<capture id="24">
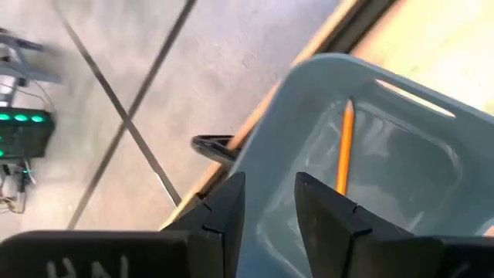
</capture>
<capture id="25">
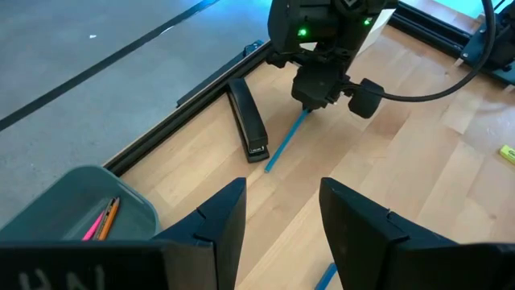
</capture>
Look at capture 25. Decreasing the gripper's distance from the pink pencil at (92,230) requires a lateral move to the left.
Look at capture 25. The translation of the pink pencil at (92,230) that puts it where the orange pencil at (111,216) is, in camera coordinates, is 23 mm right, 17 mm up and 6 mm forward.
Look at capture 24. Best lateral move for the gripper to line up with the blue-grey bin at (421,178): right.
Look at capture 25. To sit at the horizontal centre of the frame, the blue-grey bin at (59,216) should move right.
